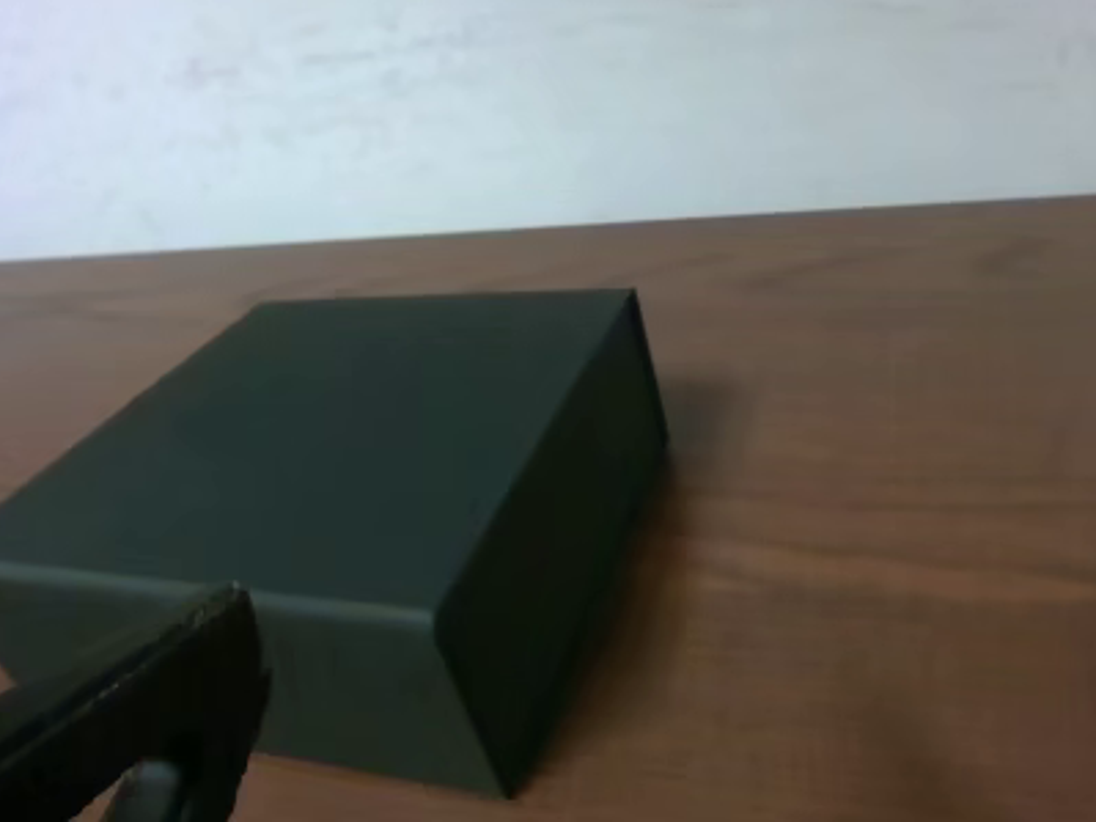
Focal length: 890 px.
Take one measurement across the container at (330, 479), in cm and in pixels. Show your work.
True span ~ 21.7 cm
Edge pixels: (68, 451), (627, 555)
Apparent span = sqrt((627 - 68)**2 + (555 - 451)**2) = 569 px
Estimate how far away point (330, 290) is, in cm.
64.5
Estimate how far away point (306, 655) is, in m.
0.26
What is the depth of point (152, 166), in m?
0.78
